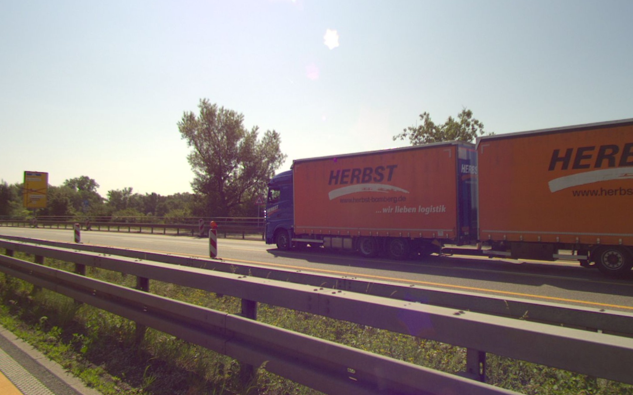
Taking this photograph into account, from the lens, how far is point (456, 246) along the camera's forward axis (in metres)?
14.6

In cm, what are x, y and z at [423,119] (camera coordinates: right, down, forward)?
(655, -465, 2627)

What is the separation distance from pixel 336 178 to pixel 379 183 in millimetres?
2090

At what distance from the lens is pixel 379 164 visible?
52.9 ft

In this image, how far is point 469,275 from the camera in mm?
12537

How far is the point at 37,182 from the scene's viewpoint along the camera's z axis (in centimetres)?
6607

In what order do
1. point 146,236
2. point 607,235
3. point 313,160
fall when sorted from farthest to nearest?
point 146,236 > point 313,160 > point 607,235

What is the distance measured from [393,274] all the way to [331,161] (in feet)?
20.8

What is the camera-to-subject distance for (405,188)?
50.2ft

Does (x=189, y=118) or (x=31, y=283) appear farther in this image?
(x=189, y=118)

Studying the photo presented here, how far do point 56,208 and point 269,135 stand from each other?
38.3 metres

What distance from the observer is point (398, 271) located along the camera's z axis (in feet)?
44.3

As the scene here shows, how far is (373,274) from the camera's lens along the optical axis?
1324 cm

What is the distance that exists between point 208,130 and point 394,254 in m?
28.3

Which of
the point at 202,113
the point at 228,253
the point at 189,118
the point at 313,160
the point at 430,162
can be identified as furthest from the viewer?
the point at 189,118

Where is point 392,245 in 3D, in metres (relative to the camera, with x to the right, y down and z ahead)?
(2.83, 1.72, 15.99)

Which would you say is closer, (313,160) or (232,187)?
(313,160)

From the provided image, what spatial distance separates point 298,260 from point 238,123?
82.5 feet

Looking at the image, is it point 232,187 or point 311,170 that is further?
point 232,187

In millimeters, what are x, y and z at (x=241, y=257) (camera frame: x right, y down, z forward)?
(-3180, 2501, 18718)

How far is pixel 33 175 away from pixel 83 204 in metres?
16.5

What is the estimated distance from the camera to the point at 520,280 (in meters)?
11.5

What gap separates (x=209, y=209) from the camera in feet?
134
